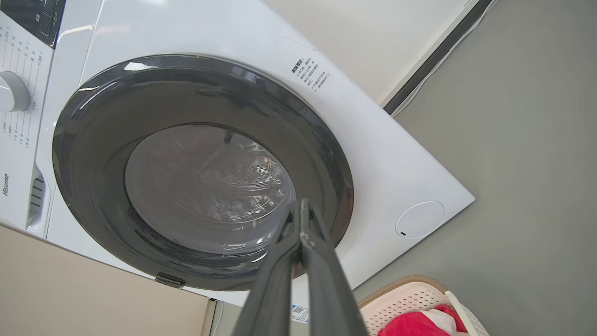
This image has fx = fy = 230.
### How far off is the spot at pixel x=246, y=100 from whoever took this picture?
The depth is 10.5 in.

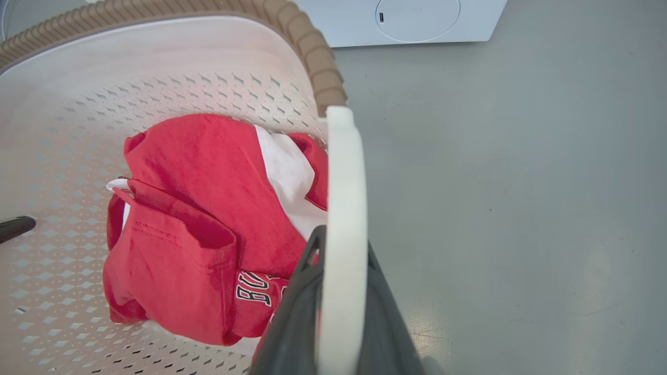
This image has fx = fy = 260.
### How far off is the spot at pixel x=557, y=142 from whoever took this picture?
The depth is 12.6 in.

